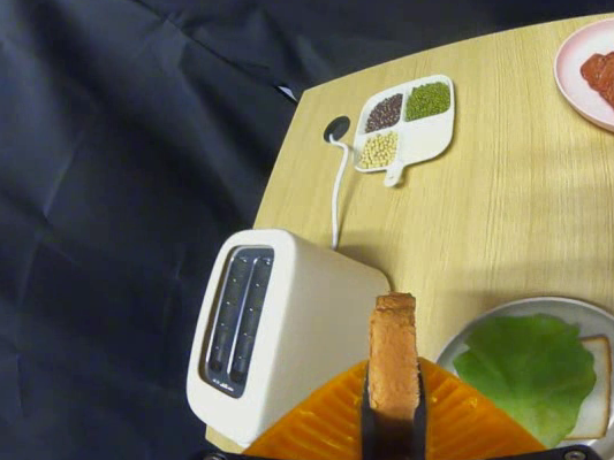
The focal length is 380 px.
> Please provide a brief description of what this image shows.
A gripper holds a brown piece of what appears to be bread above a light wooden table on which there are a toaster, a divided dish and plates of food.
> what is distance of the leafy greens at 529,370 to the camera
(in inches) Answer in a sentence.
That's 9.4 inches.
> Depth reading at the cream toaster at 275,329, in inches? Tell me briefly.
Around 10.7 inches.
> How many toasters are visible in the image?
There is one toaster.
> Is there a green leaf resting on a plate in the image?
Yes, there is.
> please estimate depth for the spot at 182,227
(in inches) Tell me briefly.
About 37.0 inches.
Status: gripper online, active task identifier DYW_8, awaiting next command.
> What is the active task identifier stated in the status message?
The active task identifier is DYW_8.
